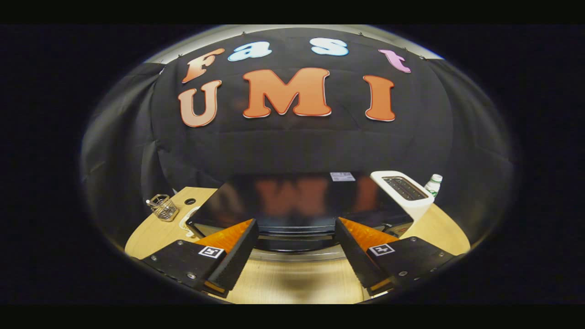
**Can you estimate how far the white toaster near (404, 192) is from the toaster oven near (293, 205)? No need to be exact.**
about 315 millimetres

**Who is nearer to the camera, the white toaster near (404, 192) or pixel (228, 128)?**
the white toaster near (404, 192)

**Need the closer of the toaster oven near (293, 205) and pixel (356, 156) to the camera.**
the toaster oven near (293, 205)

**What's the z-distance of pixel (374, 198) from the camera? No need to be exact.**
about 257 millimetres

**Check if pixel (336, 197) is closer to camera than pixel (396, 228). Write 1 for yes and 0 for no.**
0

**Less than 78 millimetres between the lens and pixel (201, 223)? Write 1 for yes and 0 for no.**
0

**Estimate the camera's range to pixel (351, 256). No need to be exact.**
about 90 millimetres

